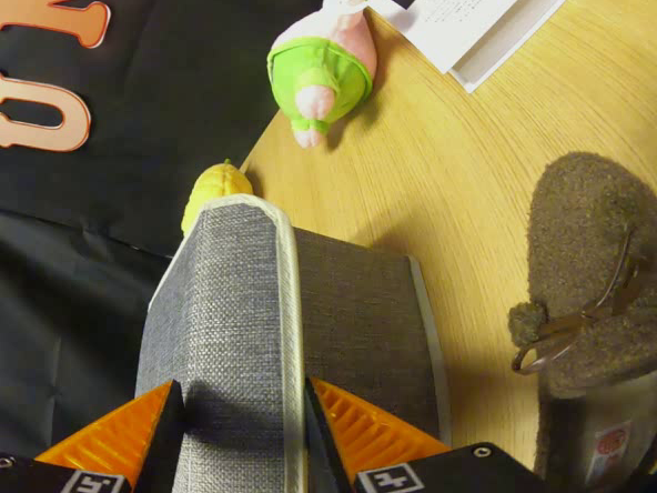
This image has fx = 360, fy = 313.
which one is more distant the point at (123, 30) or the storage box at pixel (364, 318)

the point at (123, 30)

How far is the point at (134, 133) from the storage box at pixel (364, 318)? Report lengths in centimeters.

75.8cm

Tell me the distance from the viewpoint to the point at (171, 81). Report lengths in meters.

0.607m

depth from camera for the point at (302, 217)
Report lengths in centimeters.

46.9cm

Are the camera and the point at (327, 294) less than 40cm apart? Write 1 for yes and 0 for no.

1

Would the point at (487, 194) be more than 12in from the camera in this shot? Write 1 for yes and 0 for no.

0

